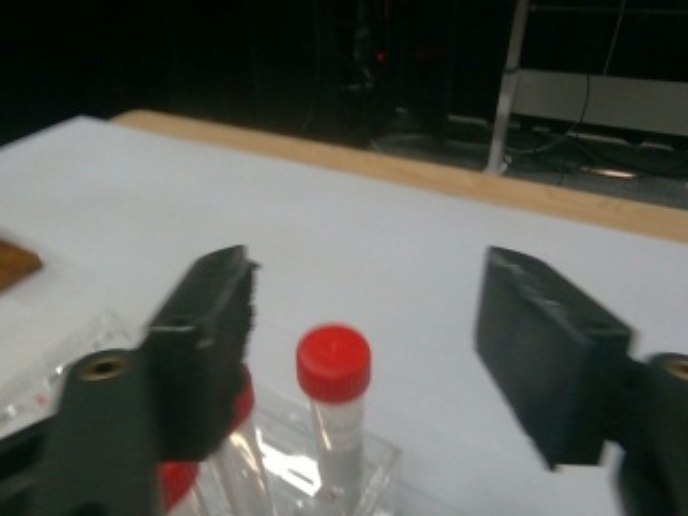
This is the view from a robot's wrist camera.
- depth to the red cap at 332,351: 12.9 cm
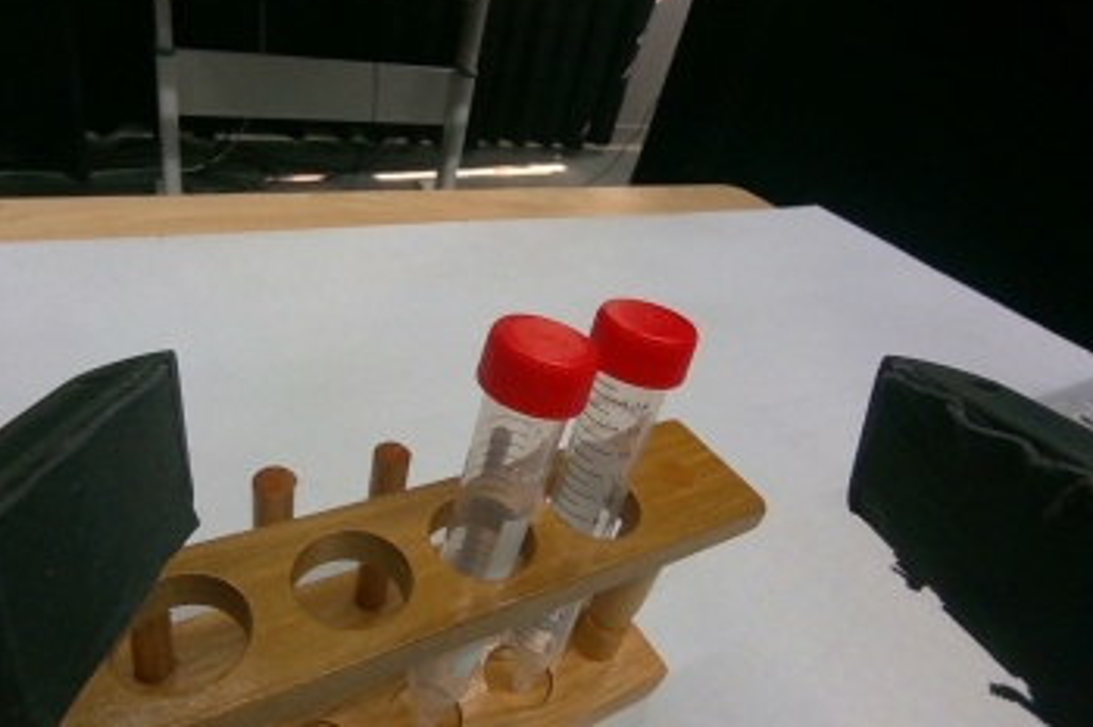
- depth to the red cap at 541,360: 11.5 cm
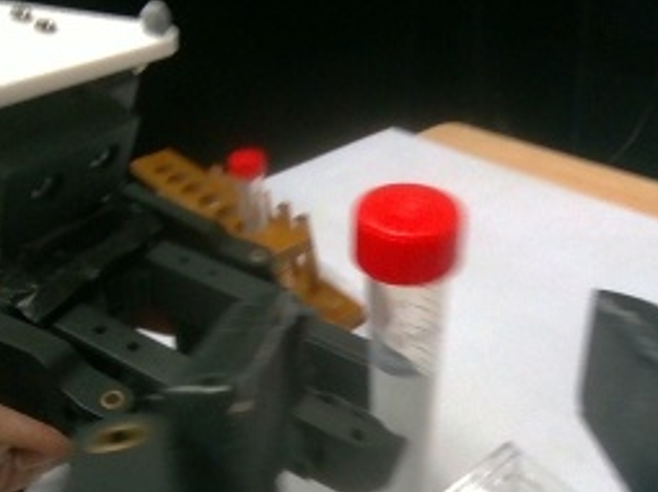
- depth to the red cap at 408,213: 10.4 cm
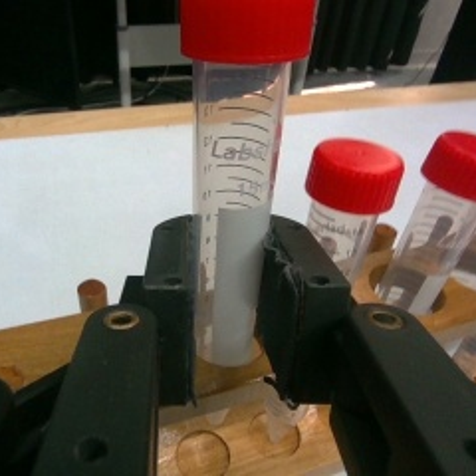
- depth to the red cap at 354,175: 9.6 cm
